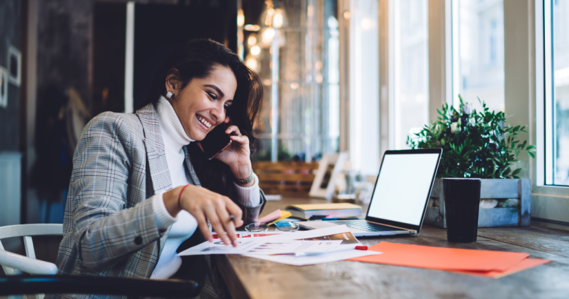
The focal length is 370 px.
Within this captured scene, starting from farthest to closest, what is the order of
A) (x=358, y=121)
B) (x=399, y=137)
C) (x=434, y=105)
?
(x=358, y=121) > (x=399, y=137) > (x=434, y=105)

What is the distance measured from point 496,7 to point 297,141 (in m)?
2.19

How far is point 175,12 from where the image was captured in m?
3.33

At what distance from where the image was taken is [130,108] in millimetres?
3170

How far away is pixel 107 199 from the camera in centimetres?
83

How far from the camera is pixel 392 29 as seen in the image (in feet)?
7.33

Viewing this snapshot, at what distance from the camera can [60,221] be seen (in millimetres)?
3285

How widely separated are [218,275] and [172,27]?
2.73 m

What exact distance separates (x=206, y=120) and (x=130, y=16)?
242cm

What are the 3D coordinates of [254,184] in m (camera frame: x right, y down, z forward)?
(-0.12, 0.13, 1.44)

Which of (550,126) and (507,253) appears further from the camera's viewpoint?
(550,126)

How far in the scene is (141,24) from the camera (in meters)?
3.24

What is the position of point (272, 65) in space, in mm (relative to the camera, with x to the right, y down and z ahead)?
(-105, -757, 3336)

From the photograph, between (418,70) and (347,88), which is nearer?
(418,70)

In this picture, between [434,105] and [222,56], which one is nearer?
[222,56]

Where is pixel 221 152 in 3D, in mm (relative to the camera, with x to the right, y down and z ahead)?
(-244, 13, 1441)

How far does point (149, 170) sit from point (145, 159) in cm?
3

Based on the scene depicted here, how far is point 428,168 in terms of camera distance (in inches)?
41.3

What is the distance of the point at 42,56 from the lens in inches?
125

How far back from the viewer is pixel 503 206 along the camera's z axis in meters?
1.12

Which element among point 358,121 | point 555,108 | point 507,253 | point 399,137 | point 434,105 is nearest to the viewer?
point 507,253

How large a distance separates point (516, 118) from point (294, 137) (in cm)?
226

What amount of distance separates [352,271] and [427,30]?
4.88 feet
